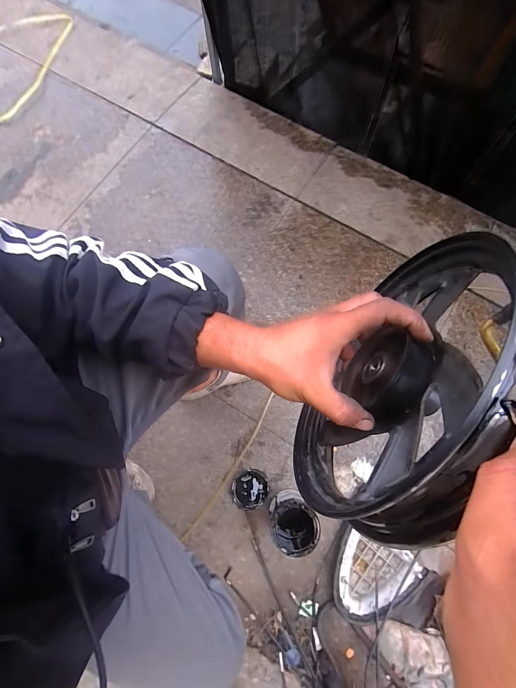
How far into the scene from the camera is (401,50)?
930 millimetres

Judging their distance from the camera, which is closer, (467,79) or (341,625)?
(341,625)

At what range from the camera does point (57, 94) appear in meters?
1.069

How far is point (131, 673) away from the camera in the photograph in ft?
1.520

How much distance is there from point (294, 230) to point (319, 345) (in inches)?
32.61

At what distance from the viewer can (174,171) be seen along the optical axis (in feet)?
3.481

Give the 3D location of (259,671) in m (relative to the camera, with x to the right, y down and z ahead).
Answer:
(0.004, 0.726, 0.674)

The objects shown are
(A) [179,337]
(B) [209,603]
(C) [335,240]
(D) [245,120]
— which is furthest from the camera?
(D) [245,120]

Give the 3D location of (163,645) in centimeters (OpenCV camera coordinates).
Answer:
(-14.7, 47.1, 47.6)

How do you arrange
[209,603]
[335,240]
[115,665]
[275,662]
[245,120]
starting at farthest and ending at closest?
[245,120] > [335,240] > [275,662] > [209,603] > [115,665]

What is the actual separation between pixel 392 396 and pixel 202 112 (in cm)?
128.1

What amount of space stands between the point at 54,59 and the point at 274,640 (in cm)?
193.5

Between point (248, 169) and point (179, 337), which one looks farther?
point (248, 169)

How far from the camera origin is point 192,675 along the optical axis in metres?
0.477

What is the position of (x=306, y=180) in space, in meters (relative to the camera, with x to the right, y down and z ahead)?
(0.168, -0.563, 1.051)

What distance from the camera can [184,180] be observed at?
104.7 centimetres

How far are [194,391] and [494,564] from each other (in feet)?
2.457

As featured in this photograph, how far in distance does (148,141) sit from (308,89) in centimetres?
61.0

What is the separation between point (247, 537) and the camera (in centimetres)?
77.7

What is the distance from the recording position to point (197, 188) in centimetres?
104.2

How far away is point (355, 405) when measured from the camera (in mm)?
255

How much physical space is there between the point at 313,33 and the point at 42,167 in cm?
122.0

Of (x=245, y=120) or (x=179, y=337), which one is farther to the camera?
(x=245, y=120)
